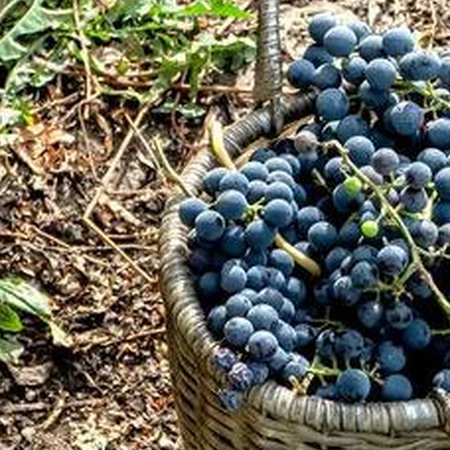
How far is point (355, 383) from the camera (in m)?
1.856
